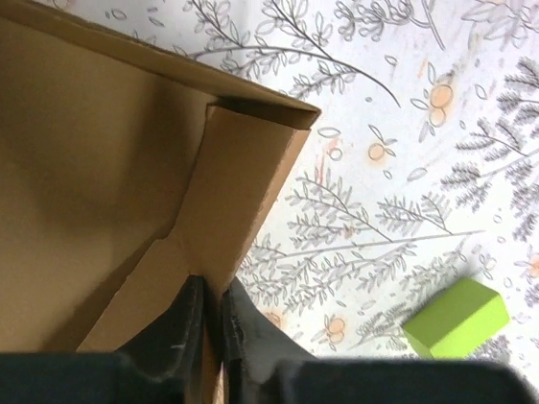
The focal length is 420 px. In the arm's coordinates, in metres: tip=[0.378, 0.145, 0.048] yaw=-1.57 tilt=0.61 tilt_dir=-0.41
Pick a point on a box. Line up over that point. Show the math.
Box: at (46, 165)
Spot straight below the gripper: (213, 285)
Gap right in the image ~ -0.055 m
Gap up in the image ~ 0.040 m
Image right, in the arm's axes = (cos(yaw), sin(yaw)) = (cos(-1.57), sin(-1.57)) = (0.001, -1.000)
Image up, in the arm's axes = (-sin(yaw), cos(yaw)) = (1.000, 0.001)
Move = gap right * image right + gap up * image up = -0.055 * (0.001, -1.000) + 0.040 * (1.000, 0.001) = (0.040, 0.055) m
Target = tip + move = (0.378, 0.145) + (0.040, 0.055) = (0.418, 0.200) m
Distance to move = sqrt(0.040**2 + 0.055**2) = 0.068 m
Lined up before the move (within 0.02 m)? 0.068 >= 0.02, so no
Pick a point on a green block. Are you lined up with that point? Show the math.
Green block: at (461, 319)
Spot straight below the gripper: (213, 285)
Gap right in the image ~ 0.150 m
Gap up in the image ~ -0.053 m
Image right, in the arm's axes = (cos(yaw), sin(yaw)) = (cos(-1.57), sin(-1.57)) = (0.001, -1.000)
Image up, in the arm's axes = (-sin(yaw), cos(yaw)) = (1.000, 0.001)
Move = gap right * image right + gap up * image up = 0.150 * (0.001, -1.000) + (-0.053) * (1.000, 0.001) = (-0.053, -0.150) m
Target = tip + move = (0.378, 0.145) + (-0.053, -0.150) = (0.325, -0.005) m
Distance to move = sqrt((-0.053)**2 + (-0.150)**2) = 0.159 m
Lined up (within 0.02 m)? 0.159 >= 0.02, so no
